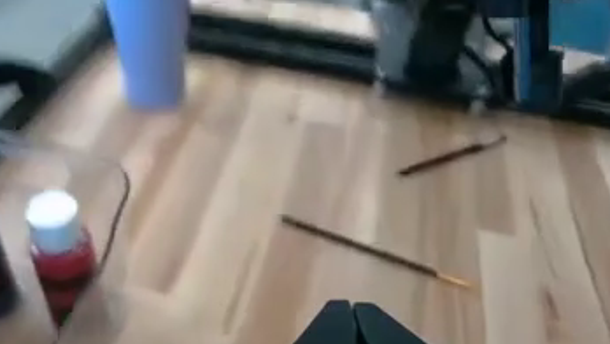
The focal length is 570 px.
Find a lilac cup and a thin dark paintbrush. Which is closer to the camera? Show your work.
Lilac cup: at (158, 76), depth ~ 52.9 cm
Thin dark paintbrush: at (290, 220), depth ~ 46.3 cm
Depths: 46.3 < 52.9
Answer: thin dark paintbrush
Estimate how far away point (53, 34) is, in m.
2.33
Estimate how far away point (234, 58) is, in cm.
63.5
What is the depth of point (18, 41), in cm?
226.8
